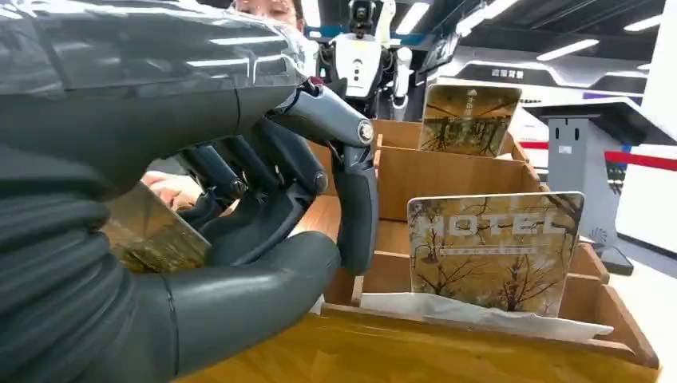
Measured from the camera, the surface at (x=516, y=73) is 5.56 metres away.
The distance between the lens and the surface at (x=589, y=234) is 1.31 metres.
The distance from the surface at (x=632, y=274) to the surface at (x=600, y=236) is 1.20 metres.
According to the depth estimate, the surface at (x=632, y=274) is 0.36 metres from the camera.
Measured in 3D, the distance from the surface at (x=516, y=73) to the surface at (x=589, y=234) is 5.11 metres.
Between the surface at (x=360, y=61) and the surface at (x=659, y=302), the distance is 2.01 metres.
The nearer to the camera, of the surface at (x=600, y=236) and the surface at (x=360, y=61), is the surface at (x=600, y=236).
